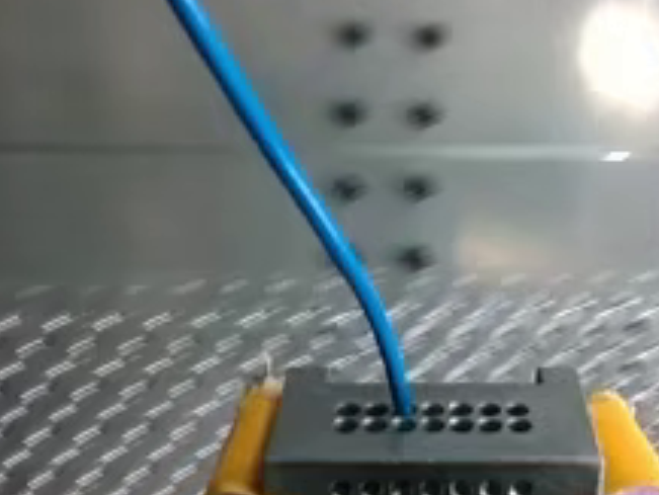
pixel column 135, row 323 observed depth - 39.6 cm
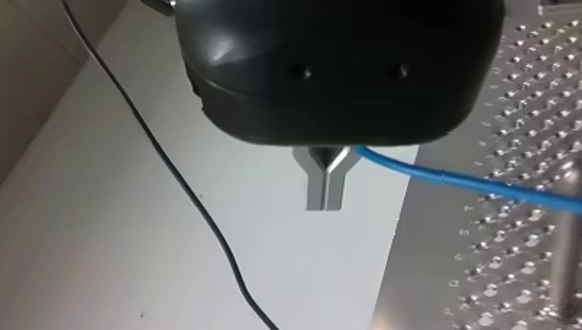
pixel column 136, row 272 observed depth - 135.8 cm
